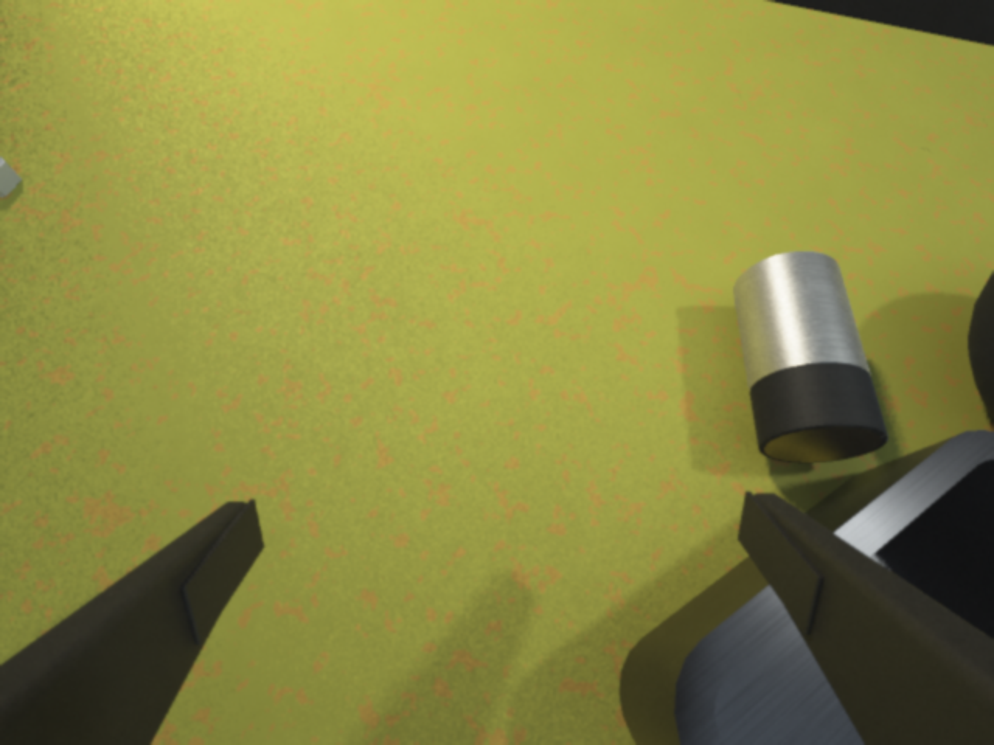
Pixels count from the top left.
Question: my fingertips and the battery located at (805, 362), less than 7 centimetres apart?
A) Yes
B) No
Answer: B

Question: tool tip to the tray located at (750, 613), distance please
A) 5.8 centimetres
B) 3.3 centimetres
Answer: A

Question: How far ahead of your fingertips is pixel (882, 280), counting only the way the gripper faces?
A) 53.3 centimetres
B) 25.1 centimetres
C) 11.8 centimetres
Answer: C

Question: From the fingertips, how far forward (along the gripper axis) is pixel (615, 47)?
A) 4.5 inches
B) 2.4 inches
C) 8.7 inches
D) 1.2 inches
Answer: C

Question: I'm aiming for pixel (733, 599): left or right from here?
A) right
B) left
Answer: A

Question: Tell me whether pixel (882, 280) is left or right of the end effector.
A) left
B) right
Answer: B

